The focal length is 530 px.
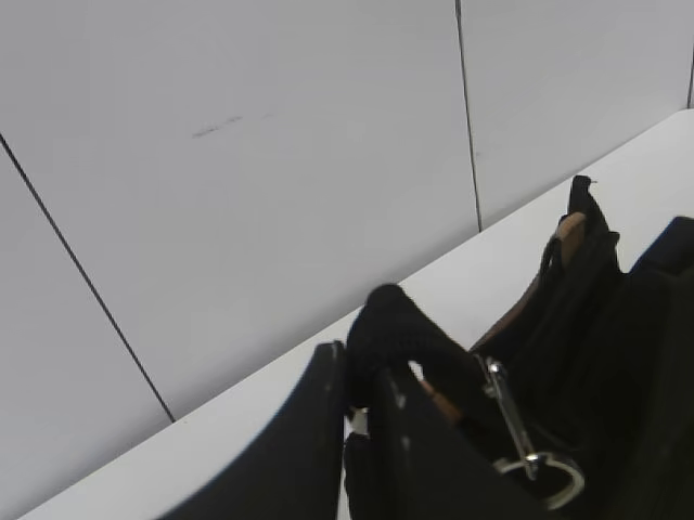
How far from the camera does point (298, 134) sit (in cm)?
45.7

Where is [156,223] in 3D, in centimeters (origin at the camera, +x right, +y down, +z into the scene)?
(-14.9, -1.5, 41.9)

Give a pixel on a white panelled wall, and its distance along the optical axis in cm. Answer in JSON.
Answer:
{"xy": [272, 164], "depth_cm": 45.4}

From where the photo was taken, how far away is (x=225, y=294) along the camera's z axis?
47.7 centimetres

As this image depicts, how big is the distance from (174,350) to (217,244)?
103 mm

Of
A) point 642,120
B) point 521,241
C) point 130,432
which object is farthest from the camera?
point 642,120

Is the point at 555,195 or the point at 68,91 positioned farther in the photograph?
the point at 555,195

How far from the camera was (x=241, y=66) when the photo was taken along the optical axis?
1.338 feet

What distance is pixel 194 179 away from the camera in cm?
42.1

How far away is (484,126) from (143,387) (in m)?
0.421

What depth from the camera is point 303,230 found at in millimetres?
499

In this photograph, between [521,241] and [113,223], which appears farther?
[521,241]

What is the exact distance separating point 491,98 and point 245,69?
0.274 meters

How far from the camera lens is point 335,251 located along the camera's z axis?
1.742 feet

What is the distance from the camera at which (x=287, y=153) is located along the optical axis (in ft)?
1.502

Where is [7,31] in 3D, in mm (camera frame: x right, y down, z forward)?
(-204, -127, 323)

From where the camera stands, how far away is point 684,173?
2.067ft

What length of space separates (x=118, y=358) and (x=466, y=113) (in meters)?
0.403
